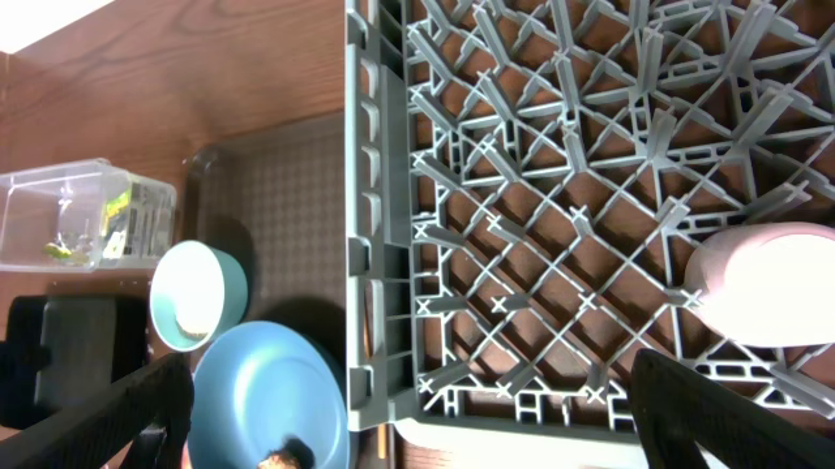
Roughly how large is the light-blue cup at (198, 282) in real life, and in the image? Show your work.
Physical span ≈ 11.6 cm
Opposite edges: (198, 242), (198, 347)
Span in the image = 347 - 242 = 105 px
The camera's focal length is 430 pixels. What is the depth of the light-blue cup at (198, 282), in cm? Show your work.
Distance from the camera = focal length * physical span / span in the image = 430 * 11.6 / 105 = 47.5 cm
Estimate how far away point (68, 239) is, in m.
0.67
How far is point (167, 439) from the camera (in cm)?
8.3
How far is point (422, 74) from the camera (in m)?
0.41
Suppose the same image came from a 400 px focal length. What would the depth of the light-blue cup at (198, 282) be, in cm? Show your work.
Distance from the camera = focal length * physical span / span in the image = 400 * 11.6 / 105 = 44.2 cm
